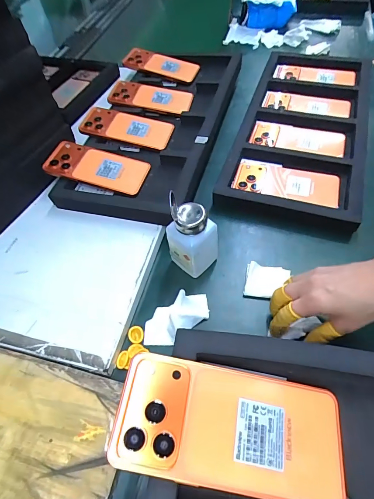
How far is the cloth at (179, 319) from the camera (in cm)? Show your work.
Opposite edges: (143, 343), (206, 295)
Real size parallel to the image plane: about 10.2 cm
Apparent size = sqrt((206 - 143)^2 + (343 - 295)^2) = 79 px
Focal length: about 310 px
Distance from the camera = focal length * real size / apparent size = 310 * 10.2 / 79 = 40.0 cm
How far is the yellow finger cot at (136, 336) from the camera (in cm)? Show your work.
Opposite edges: (135, 325), (135, 344)
Real size parallel to the image plane: about 2.4 cm
Apparent size = 344 - 325 = 19 px
Distance from the camera = focal length * real size / apparent size = 310 * 2.4 / 19 = 39.2 cm
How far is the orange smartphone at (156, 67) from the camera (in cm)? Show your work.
Opposite edges: (125, 56), (196, 75)
Real size parallel to the image plane: about 16.7 cm
Apparent size = sqrt((196 - 125)^2 + (75 - 56)^2) = 73 px
Distance from the camera = focal length * real size / apparent size = 310 * 16.7 / 73 = 70.9 cm
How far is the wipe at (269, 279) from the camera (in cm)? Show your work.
Opposite edges: (246, 269), (290, 276)
Real size parallel to the image plane: about 6.2 cm
Apparent size = sqrt((290 - 246)^2 + (276 - 269)^2) = 45 px
Distance from the camera = focal length * real size / apparent size = 310 * 6.2 / 45 = 42.7 cm
